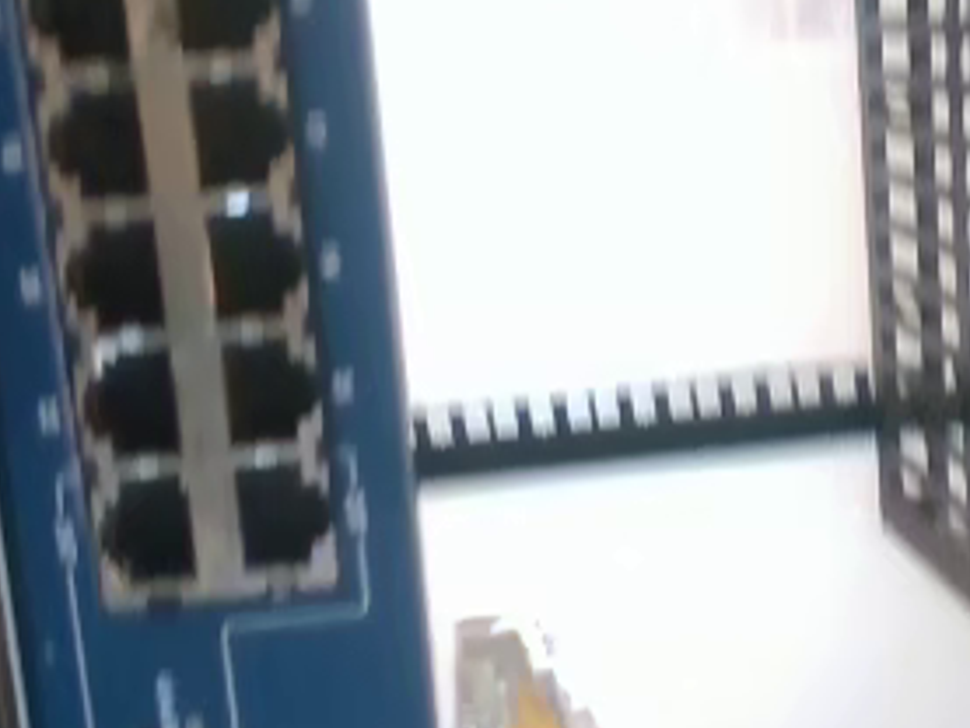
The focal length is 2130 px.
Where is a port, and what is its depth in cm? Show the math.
Position in the image: (278, 505)
Edges: (285, 467), (285, 565)
Span in pixels = 565 - 467 = 98 px
Real span ~ 1.1 cm
Depth = focal length * real span / span in pixels = 2130 * 1.1 / 98 = 23.9 cm
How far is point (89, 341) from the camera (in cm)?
22.8
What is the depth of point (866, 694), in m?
3.335
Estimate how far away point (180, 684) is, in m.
0.238
